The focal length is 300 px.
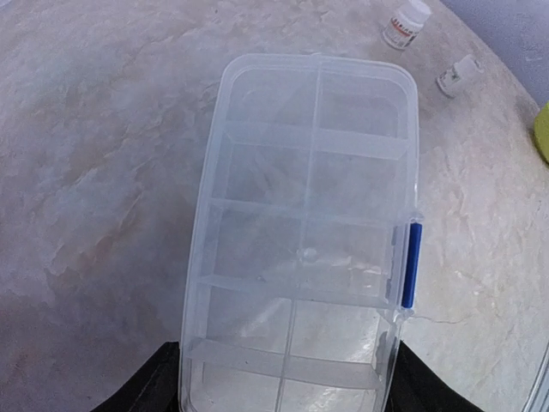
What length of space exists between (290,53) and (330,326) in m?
0.230

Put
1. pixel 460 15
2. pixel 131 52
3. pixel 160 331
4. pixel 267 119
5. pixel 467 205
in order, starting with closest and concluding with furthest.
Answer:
pixel 267 119, pixel 160 331, pixel 131 52, pixel 467 205, pixel 460 15

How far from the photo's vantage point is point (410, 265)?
3.16 inches

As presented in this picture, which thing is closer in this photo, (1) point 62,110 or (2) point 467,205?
(1) point 62,110

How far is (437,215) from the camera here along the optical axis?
0.223m

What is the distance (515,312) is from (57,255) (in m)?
0.376

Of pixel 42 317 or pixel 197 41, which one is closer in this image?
pixel 42 317

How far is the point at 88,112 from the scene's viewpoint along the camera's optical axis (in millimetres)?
178

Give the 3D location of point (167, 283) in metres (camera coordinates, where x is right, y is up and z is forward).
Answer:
(-0.060, -0.043, 0.158)

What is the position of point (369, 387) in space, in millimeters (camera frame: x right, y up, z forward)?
(26, -50, 71)

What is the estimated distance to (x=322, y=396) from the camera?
0.076m

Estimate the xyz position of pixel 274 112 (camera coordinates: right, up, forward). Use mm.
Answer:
(0, 35, 111)

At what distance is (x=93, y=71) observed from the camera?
0.618 ft

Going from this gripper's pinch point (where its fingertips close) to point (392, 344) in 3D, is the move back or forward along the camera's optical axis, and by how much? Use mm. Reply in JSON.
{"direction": "back", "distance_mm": 20}

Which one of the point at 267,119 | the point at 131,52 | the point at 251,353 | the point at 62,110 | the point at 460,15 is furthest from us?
the point at 460,15

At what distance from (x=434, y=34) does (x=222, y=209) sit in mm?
404

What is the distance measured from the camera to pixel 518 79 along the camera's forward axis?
0.433 meters

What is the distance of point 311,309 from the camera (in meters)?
0.081

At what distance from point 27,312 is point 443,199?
0.312m

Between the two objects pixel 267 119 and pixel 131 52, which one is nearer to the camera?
pixel 267 119

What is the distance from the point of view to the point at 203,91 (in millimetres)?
205

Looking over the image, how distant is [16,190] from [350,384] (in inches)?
8.42

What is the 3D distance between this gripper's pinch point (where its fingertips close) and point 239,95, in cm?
9.7

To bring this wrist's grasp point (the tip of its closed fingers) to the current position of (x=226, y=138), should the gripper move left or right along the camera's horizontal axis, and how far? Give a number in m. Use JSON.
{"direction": "left", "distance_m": 0.020}

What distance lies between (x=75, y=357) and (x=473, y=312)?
286mm

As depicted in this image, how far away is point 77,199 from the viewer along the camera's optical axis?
15.9 centimetres

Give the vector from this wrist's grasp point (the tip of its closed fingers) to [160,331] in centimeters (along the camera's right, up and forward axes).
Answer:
(-6.4, -1.8, 5.4)
